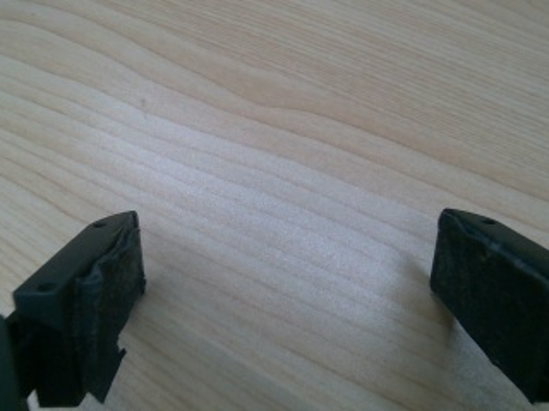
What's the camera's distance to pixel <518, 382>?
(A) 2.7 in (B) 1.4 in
(A) 2.7 in
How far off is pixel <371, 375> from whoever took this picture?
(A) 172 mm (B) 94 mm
(B) 94 mm
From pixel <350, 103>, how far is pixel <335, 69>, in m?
0.018 m
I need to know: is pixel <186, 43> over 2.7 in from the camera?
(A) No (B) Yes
(B) Yes
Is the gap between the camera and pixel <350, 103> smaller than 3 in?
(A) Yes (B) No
(B) No
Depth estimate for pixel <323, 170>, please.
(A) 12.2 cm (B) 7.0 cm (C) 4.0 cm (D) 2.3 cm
(A) 12.2 cm
